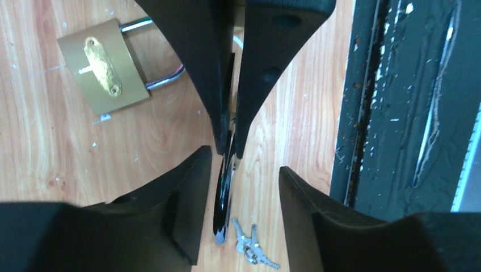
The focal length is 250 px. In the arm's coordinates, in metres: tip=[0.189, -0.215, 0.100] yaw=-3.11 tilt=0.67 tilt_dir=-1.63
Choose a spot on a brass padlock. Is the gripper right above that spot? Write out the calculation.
Brass padlock: at (94, 49)
Spot straight below the gripper: (238, 138)
Error right in the picture ≈ -0.117 m
Error up in the picture ≈ 0.076 m
Picture right, in the arm's axes = (cos(yaw), sin(yaw)) = (cos(-3.11), sin(-3.11)) = (-1.000, -0.032)
Picture up, in the arm's axes = (-sin(yaw), cos(yaw)) = (0.032, -1.000)
Move = error right * picture right + error up * picture up = -0.117 * (-1.000, -0.032) + 0.076 * (0.032, -1.000) = (0.119, -0.072) m
New position = tip + move = (0.189, -0.215) + (0.119, -0.072) = (0.308, -0.287) m
Length of the move = sqrt(0.119^2 + (-0.072)^2) = 0.139 m
Lined up (within 0.02 m)? 0.139 >= 0.02, so no
